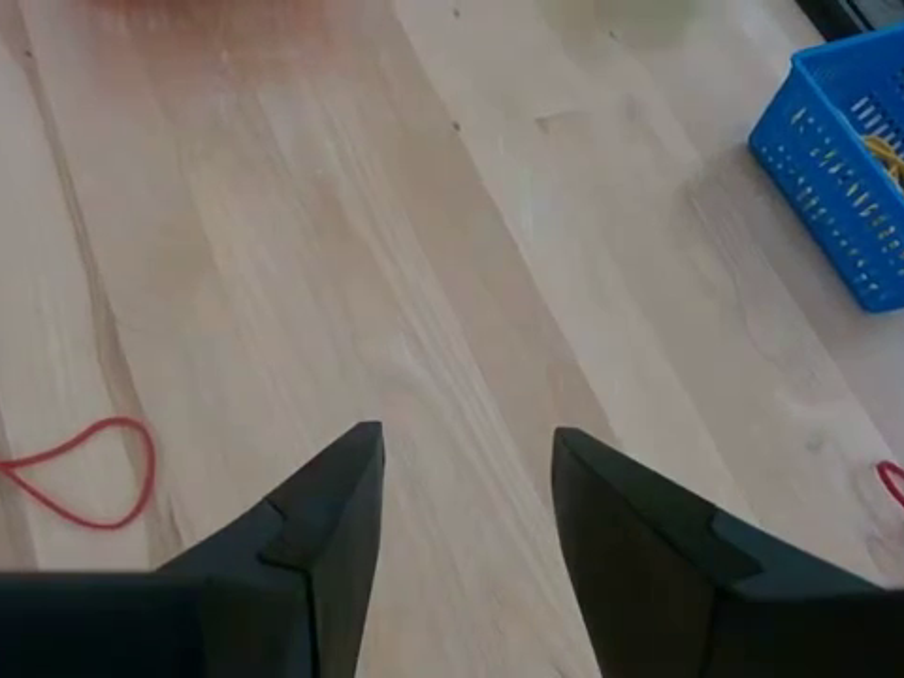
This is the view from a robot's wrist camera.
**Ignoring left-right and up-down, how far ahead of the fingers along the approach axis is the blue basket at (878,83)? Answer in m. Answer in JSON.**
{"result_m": 0.308}

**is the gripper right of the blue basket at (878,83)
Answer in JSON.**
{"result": false}

